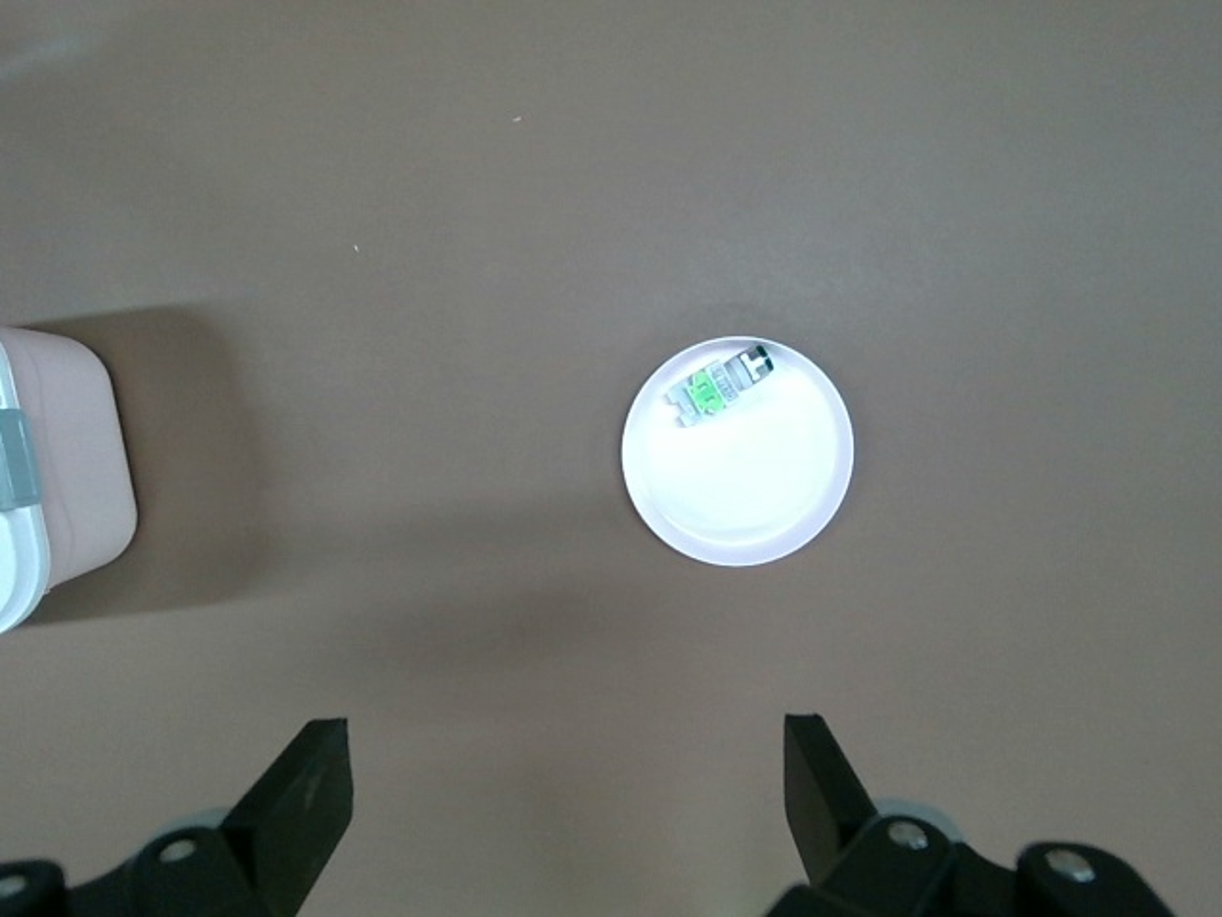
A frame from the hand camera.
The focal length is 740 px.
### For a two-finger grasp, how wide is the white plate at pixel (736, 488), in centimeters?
approximately 18.4 cm

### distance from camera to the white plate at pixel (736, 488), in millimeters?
approximately 609 mm

